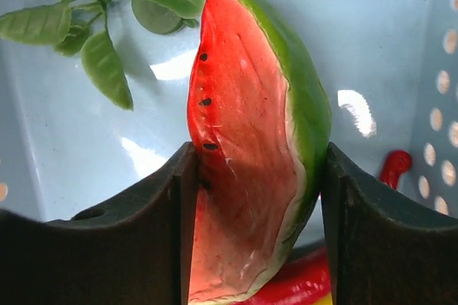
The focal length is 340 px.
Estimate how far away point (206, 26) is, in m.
0.120
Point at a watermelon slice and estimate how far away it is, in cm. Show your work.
Location: (259, 113)
Edge pixels: (195, 145), (327, 144)
Apparent size = √((327 − 195)² + (145 − 144)²) = 132 px
Real size ≈ 4.9 cm
Distance = focal length × real size ÷ apparent size = 340 × 4.9 ÷ 132 = 12.6 cm
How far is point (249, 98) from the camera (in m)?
0.117
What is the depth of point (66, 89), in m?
0.161
